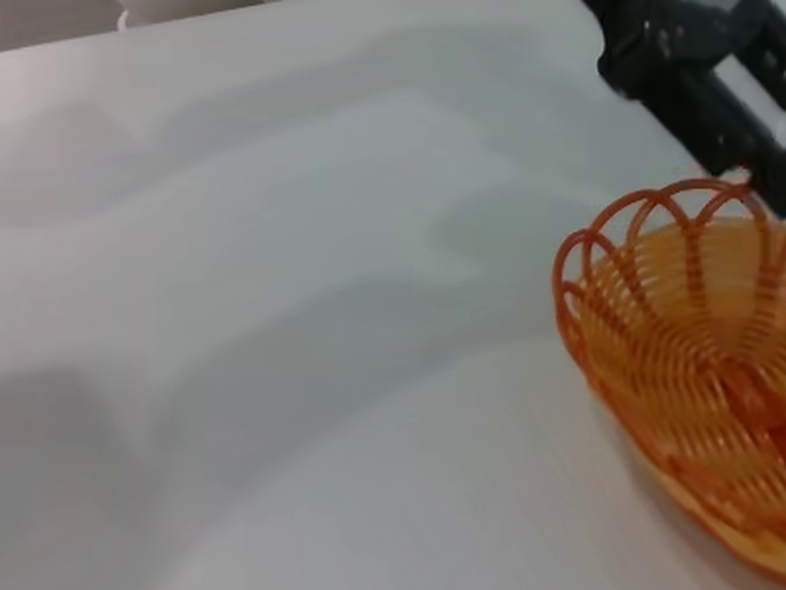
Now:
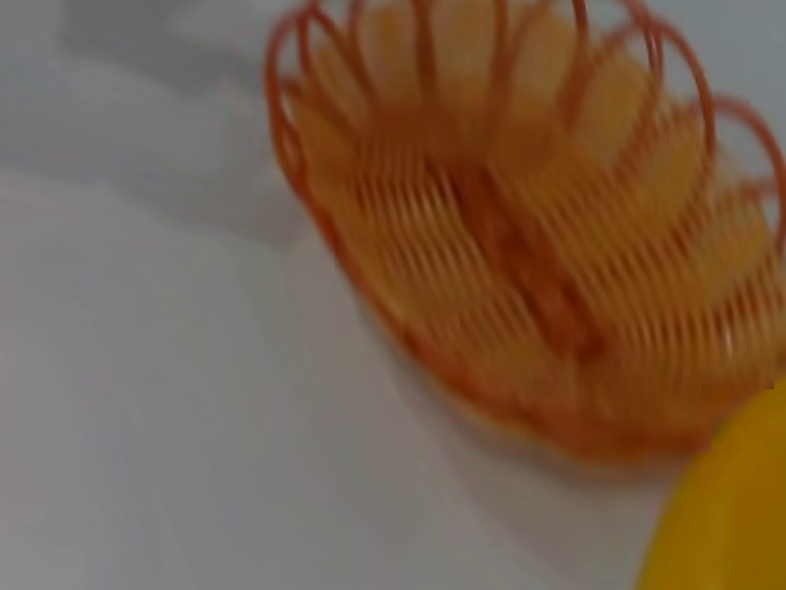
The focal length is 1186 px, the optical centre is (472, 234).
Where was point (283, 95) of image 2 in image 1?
[567, 293]
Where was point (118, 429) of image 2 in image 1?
[421, 566]
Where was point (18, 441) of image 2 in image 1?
[338, 571]
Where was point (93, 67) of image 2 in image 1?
[417, 299]
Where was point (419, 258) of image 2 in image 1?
[690, 437]
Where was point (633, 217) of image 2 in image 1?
out of view
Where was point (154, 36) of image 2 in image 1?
[467, 276]
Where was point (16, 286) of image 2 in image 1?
[345, 455]
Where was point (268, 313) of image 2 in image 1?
[553, 481]
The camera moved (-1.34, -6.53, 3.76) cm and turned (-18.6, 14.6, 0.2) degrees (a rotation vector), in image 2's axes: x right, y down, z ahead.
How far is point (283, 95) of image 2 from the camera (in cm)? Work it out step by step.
Same point in image 1: (567, 293)
Lens distortion: small
Without the rotation = (567, 293) rotated by (18.6, -14.6, -0.2) degrees = (257, -104)
Parallax in y = -104 − 95 = -199 px
Pixels from centre = -104 − 234 = -338 px
Depth = (focal length × move down − pixels from centre × move ahead) / parallax = (1186 × (-6.53) − (-338) × 3.76) / (-199) = (-7744.58 − (-1270.88)) / (-199) = -6473.7 / (-199) = 32.5 cm
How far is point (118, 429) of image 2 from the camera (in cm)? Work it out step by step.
Same point in image 1: (421, 566)
Lens distortion: small
Without the rotation = (421, 566) rotated by (18.6, -14.6, -0.2) degrees = (114, 177)
Parallax in y = 177 − 429 = -252 px
Pixels from centre = 177 − 234 = -57 px
Depth = (focal length × move down − pixels from centre × move ahead) / parallax = (1186 × (-6.53) − (-57) × 3.76) / (-252) = (-7744.58 − (-214.32)) / (-252) = -7530.26 / (-252) = 29.9 cm
